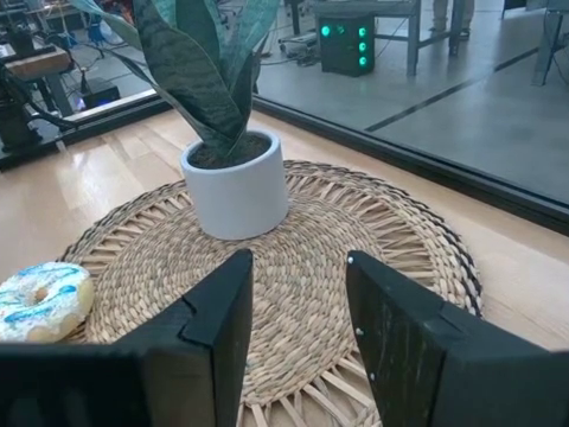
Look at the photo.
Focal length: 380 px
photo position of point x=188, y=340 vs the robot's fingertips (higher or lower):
lower
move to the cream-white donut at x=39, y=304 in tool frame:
left 0.185 m; down 0.116 m; forward 0.154 m
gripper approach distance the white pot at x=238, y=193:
0.227 m
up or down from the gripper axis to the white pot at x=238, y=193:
down
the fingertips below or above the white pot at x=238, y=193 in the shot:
below
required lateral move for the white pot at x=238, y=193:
left
